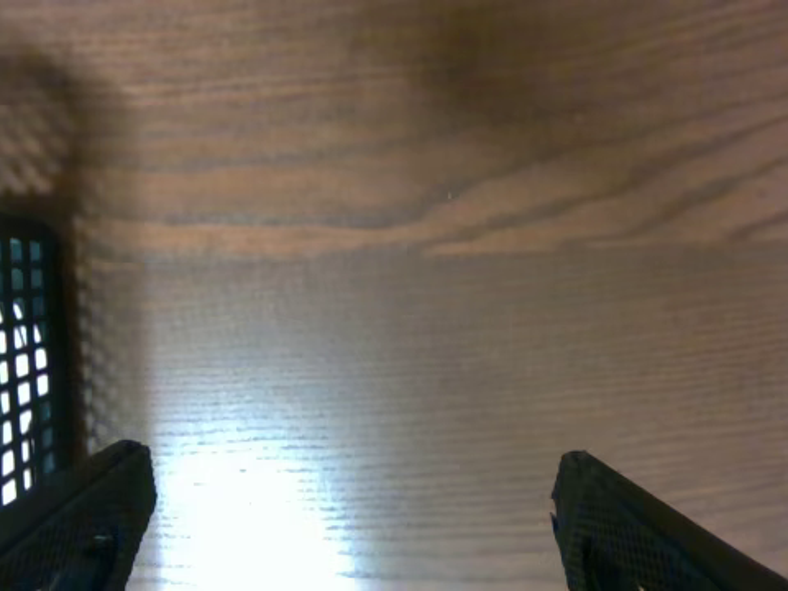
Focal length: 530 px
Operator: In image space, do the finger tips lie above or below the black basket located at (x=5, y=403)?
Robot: The finger tips appear below the black basket located at (x=5, y=403) in the shot.
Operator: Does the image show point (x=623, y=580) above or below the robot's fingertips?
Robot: Point (x=623, y=580) appears below the robot's fingertips in the image.
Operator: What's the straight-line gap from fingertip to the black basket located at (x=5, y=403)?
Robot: Close to 178 mm.
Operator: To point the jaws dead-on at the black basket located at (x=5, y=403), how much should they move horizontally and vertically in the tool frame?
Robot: The gripper should go 137 mm to the left and 55 mm down.
